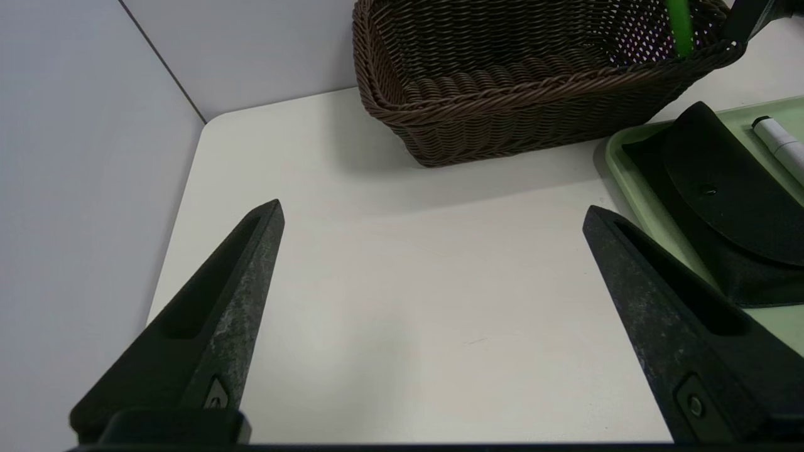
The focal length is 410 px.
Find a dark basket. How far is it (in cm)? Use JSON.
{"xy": [498, 77], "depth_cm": 45.2}
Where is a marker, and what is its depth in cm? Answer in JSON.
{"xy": [786, 146], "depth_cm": 33.4}
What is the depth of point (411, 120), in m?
0.311
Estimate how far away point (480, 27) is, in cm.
43.6
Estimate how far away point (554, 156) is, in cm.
38.5
